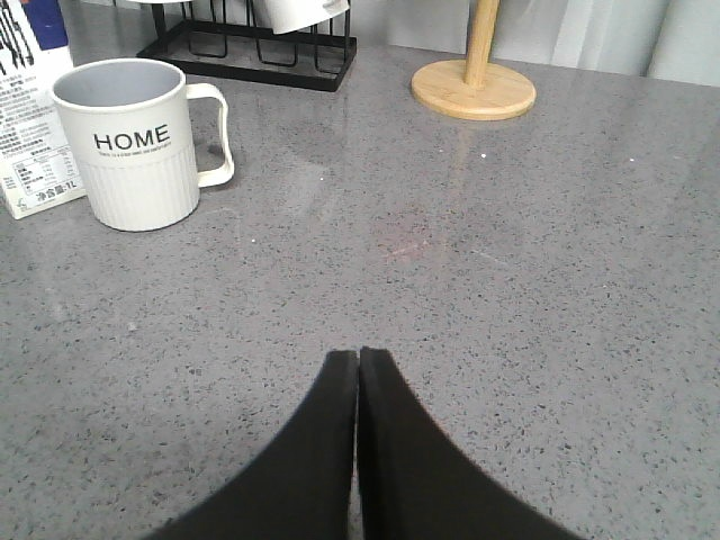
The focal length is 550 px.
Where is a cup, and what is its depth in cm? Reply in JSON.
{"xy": [151, 182], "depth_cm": 38.0}
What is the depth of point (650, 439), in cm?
28.7
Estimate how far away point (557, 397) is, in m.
0.304
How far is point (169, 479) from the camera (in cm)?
25.8
